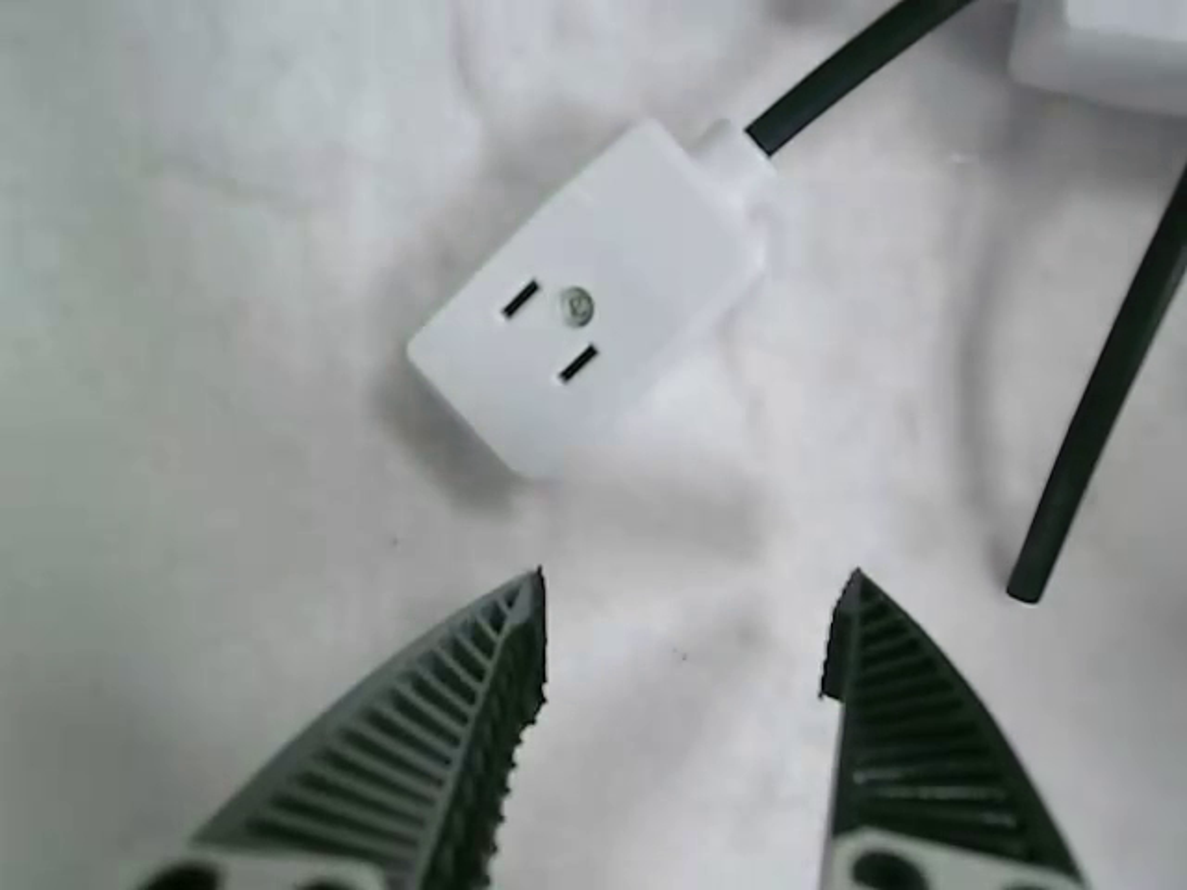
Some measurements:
The longest measurement of the two-outlet socket block at <644, 249> is around 4.8 cm.
In camera coordinates, the two-outlet socket block at <644, 249> has a depth of 10.1 cm.
The span of the two-outlet socket block at <644, 249> from edge to edge is 2.4 cm.
